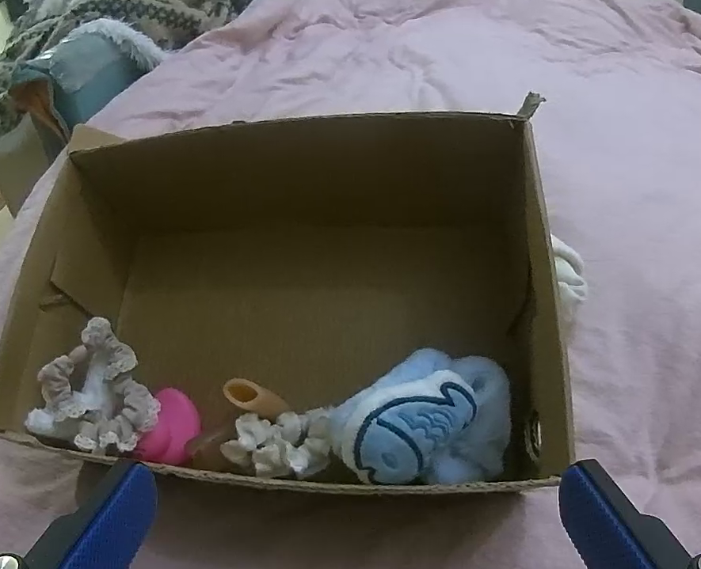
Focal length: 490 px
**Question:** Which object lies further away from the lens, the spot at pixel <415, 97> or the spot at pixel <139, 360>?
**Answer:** The spot at pixel <415, 97>

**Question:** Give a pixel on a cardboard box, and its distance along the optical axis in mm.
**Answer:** <548, 285>, 197 millimeters

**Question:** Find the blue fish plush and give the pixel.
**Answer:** <413, 423>

